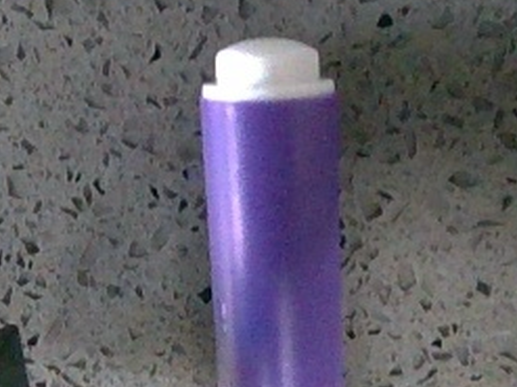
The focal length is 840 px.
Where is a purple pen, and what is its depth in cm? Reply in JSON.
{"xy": [271, 111], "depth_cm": 9.0}
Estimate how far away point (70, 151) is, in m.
0.104
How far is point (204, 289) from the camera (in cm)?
10.5
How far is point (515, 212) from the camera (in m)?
0.101
